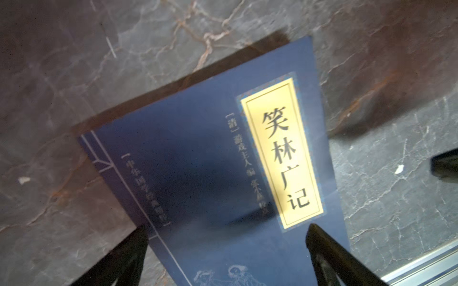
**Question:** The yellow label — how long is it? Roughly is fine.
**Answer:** Roughly 9 cm.

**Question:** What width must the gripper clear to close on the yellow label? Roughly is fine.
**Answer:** 3 cm wide.

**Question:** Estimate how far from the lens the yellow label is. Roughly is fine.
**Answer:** Close to 9 cm.

